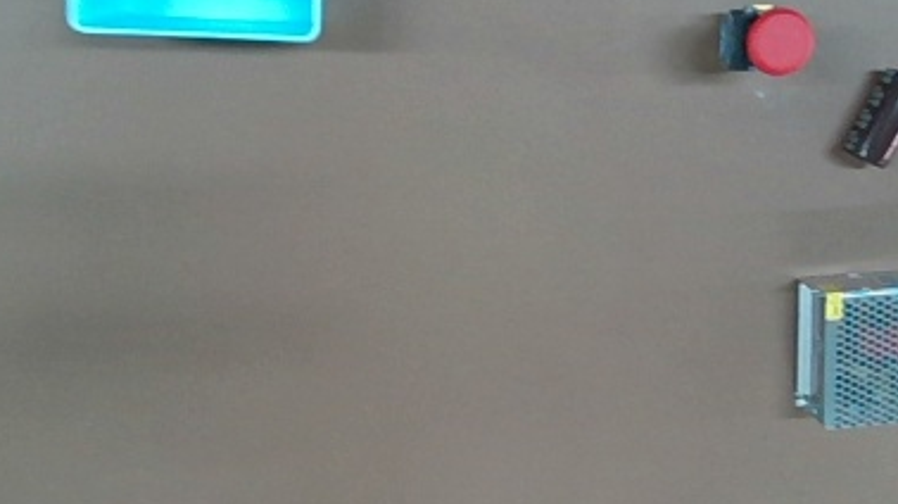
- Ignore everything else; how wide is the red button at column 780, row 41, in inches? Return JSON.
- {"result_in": 1.6}
